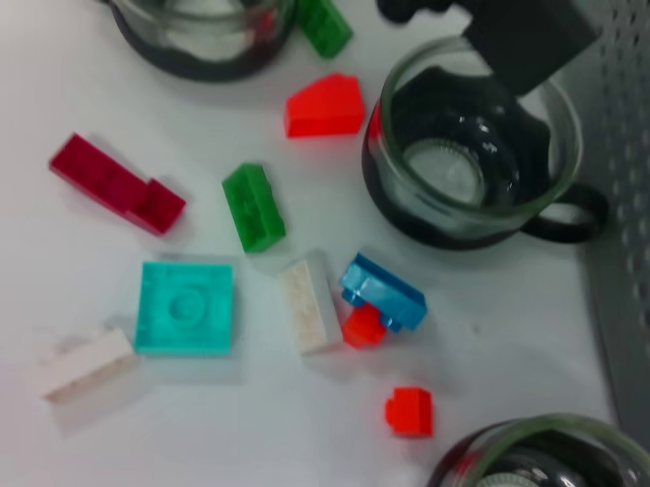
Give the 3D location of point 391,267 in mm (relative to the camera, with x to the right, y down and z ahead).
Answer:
(25, 9, 252)

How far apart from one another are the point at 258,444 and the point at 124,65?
0.548ft

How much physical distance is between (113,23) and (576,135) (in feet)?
0.650

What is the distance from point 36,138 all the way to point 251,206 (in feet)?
0.299

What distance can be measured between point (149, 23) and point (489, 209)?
14.0cm

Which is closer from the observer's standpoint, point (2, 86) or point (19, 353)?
point (19, 353)

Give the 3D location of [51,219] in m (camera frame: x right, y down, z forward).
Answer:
(-0.107, -0.010, 0.237)

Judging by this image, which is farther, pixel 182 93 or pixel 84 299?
pixel 182 93

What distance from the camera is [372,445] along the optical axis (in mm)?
226

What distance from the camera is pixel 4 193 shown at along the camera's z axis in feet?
0.778

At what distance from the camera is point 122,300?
23.0cm

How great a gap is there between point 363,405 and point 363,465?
0.82 inches

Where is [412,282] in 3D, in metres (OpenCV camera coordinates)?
(0.033, 0.015, 0.251)

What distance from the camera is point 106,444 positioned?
21.2 cm

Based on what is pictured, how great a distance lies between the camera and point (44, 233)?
23.4cm

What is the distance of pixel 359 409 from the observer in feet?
0.756

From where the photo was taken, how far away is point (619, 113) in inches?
9.30

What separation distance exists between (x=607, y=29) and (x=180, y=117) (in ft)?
0.576

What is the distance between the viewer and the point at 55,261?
23.1cm

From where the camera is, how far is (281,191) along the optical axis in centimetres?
25.6

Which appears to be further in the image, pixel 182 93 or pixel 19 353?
pixel 182 93
